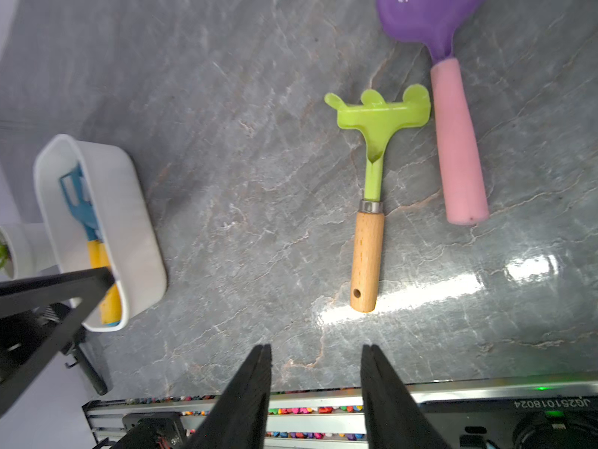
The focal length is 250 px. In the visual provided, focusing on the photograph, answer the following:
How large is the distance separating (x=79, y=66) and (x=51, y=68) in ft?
0.296

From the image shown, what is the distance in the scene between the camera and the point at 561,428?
159mm

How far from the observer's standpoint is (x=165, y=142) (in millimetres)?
332

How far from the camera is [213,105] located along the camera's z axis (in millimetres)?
284

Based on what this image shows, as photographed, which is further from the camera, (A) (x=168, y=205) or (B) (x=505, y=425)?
(A) (x=168, y=205)

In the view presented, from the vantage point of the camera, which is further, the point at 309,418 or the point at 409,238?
the point at 309,418

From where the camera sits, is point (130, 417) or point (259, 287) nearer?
point (259, 287)

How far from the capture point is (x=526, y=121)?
0.511 ft

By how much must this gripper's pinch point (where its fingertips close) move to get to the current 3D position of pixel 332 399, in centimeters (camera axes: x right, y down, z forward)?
(3.1, 12.5, 17.6)

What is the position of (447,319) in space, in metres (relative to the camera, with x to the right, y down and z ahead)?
(0.123, 0.073, 0.201)

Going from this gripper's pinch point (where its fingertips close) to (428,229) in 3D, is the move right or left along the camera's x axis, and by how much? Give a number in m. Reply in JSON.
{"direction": "right", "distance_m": 0.098}

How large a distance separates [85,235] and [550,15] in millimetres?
582

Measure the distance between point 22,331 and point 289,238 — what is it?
193 millimetres

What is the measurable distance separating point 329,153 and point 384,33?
0.309ft

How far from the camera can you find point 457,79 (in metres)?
0.159

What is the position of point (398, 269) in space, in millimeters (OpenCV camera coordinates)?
(87, 36, 214)

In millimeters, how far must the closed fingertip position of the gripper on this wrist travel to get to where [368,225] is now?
123

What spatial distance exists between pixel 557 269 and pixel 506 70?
0.424ft

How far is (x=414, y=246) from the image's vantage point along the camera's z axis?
0.204m

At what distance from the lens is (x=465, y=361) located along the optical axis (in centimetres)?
20.0

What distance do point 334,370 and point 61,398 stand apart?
739 millimetres

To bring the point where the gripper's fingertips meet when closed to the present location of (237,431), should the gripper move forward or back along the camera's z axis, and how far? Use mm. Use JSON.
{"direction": "back", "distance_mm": 35}

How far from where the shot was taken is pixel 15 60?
0.496m

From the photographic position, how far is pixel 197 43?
28.0 cm

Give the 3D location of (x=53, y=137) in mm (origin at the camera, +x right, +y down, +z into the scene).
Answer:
(-443, -148, 479)

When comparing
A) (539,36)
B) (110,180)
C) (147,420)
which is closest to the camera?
(539,36)

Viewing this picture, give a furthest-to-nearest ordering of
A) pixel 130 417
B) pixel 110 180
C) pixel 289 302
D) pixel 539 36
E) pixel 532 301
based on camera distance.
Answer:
pixel 130 417
pixel 110 180
pixel 289 302
pixel 532 301
pixel 539 36
